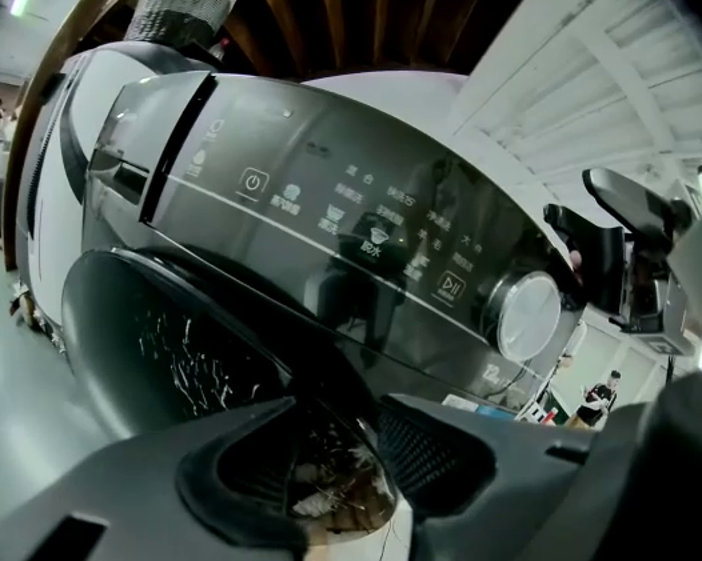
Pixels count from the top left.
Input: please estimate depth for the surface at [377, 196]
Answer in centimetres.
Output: 11.2 centimetres
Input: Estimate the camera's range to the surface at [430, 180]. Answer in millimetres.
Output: 112 millimetres
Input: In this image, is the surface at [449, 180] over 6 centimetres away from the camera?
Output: yes
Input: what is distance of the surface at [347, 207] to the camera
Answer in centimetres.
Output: 11.3 centimetres
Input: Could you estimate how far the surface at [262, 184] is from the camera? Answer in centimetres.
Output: 10.9 centimetres
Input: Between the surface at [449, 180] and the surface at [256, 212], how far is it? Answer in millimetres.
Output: 117 millimetres
